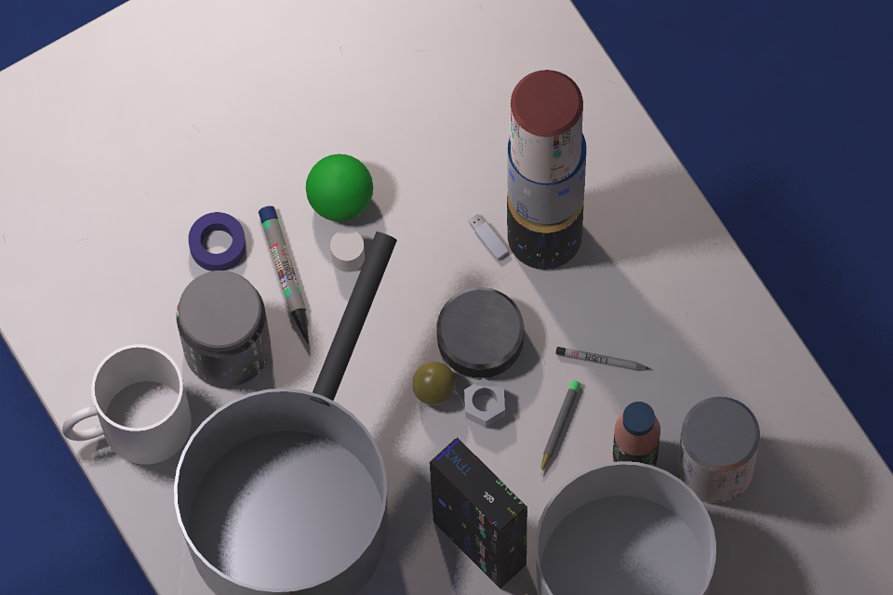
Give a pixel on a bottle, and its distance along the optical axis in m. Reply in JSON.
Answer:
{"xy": [636, 435], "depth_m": 3.651}

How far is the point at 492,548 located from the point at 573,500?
0.129m

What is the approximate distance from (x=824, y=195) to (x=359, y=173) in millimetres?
1140

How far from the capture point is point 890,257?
15.668 feet

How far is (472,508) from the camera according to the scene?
3.563 meters

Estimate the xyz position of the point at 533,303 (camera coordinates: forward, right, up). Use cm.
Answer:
(382.2, 8.6, -0.6)

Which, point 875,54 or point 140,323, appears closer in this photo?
point 140,323

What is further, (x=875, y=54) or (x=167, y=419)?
(x=875, y=54)

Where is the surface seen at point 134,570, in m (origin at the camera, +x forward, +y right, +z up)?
(4.653, -0.374, -0.327)

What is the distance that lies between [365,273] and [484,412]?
190 mm

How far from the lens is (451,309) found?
3.784 metres

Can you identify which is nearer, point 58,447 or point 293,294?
point 293,294

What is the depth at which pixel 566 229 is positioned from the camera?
3.742 meters

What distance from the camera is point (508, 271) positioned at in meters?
3.834

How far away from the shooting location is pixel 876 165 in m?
4.818

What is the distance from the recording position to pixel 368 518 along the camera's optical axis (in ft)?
12.285

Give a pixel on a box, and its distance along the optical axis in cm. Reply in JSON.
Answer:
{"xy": [478, 512], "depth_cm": 355.5}

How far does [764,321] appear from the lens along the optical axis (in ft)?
12.505

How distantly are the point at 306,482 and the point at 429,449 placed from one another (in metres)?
0.123
